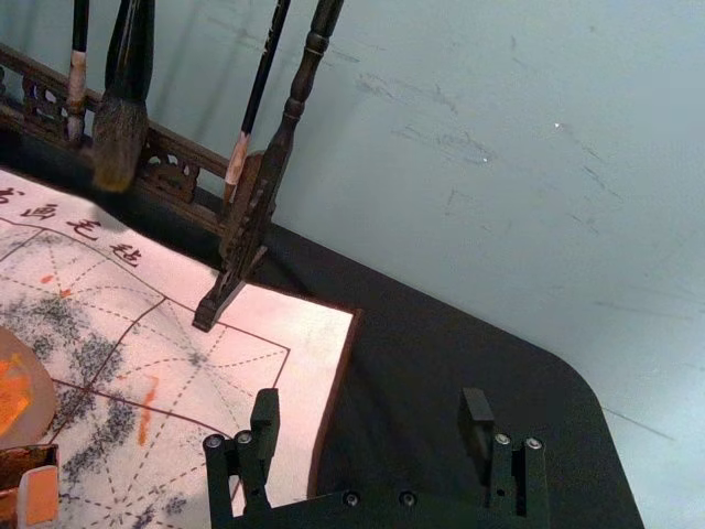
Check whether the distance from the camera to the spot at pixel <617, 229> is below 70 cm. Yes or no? Yes
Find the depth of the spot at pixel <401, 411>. 31 cm
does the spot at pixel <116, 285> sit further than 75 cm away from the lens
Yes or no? No
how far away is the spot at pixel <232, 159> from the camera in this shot 28 cm
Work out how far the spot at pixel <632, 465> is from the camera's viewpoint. 47 cm
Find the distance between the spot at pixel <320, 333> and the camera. 34 cm
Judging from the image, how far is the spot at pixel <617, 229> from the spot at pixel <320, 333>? 26 cm
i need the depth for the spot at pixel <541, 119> 34 cm
